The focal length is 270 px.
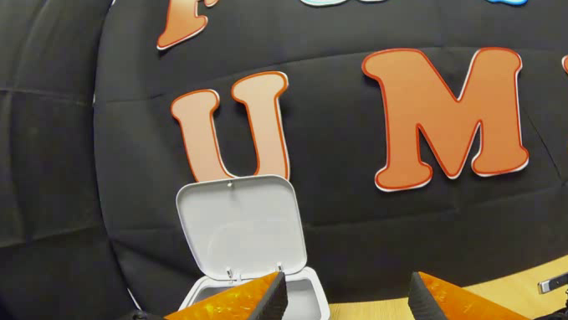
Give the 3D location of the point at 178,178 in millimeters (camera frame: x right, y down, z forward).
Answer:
(-295, 56, 703)

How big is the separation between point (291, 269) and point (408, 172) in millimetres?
328

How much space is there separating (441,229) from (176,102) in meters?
0.755

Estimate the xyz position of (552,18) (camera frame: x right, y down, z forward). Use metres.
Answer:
(0.688, -0.448, 0.337)

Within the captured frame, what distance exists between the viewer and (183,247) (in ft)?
2.361

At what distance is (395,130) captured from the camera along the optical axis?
0.505 meters

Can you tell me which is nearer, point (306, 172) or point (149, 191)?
point (306, 172)

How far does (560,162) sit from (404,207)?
0.472 metres

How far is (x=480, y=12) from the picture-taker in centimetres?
41.7

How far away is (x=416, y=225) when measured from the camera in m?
0.540

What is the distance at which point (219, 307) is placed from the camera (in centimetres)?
10.4

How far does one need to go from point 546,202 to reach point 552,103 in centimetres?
30.5

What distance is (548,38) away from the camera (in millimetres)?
358

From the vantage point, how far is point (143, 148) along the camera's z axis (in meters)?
0.699

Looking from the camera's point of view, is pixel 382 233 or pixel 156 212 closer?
pixel 382 233

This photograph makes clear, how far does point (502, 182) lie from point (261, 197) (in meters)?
0.539

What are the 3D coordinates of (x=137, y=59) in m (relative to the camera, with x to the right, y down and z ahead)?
(-0.488, -0.345, 0.707)

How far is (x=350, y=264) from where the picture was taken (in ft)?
1.993

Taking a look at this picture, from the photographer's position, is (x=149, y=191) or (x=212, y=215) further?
(x=149, y=191)

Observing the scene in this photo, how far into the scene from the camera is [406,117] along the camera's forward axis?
1.624ft

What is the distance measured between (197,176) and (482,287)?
2.844ft
